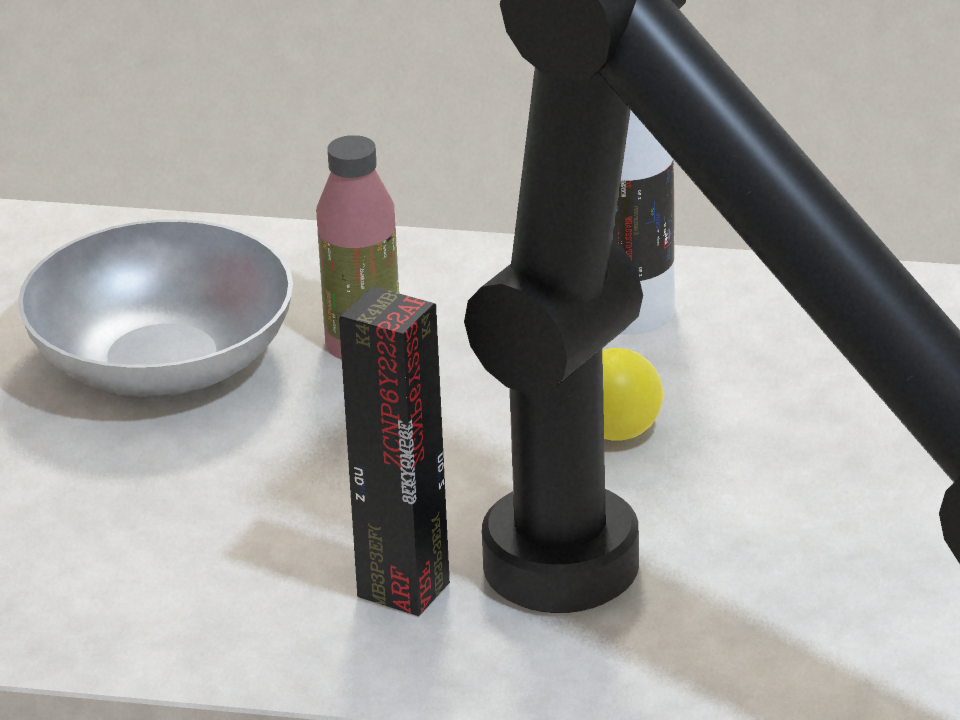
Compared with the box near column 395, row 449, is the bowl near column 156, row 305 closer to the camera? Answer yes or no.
No
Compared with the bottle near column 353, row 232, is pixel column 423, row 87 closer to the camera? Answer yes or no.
No
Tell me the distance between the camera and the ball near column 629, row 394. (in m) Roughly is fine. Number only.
2.3
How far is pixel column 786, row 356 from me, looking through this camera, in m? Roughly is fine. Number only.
2.4
